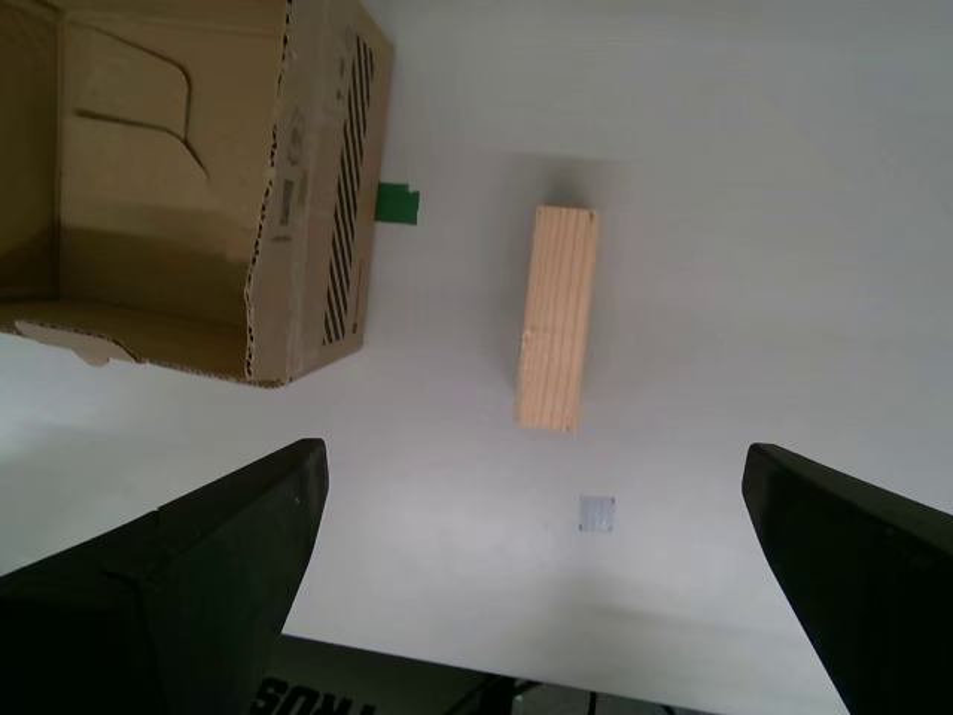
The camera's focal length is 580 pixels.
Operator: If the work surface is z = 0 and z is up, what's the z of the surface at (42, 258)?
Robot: 2 centimetres
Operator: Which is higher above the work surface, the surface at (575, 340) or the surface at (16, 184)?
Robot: The surface at (575, 340)
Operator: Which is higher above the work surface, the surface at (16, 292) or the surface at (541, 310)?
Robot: The surface at (541, 310)
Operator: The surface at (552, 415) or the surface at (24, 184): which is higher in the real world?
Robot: The surface at (552, 415)
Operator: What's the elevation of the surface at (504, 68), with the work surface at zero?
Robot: 0 centimetres
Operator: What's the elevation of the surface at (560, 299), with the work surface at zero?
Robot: 6 centimetres
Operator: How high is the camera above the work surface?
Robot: 39 centimetres
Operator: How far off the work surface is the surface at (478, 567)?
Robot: 0 centimetres
